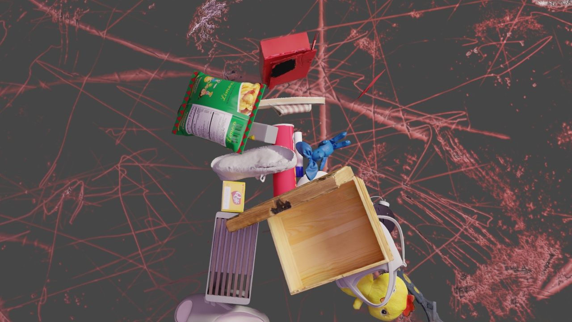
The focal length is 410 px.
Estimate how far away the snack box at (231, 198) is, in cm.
114.7
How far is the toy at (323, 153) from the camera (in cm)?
119.9
